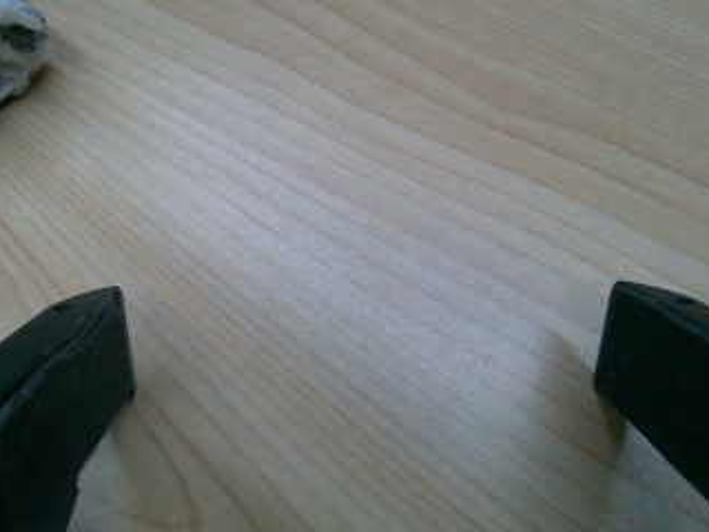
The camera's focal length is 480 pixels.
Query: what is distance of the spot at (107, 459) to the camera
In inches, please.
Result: 3.6 inches
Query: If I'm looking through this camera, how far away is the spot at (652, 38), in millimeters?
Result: 149 millimeters
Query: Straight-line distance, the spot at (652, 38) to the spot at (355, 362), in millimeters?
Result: 134 millimeters
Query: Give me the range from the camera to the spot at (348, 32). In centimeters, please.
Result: 14.6 centimeters
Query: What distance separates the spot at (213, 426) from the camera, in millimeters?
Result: 94 millimeters
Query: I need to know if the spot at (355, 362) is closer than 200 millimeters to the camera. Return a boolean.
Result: true
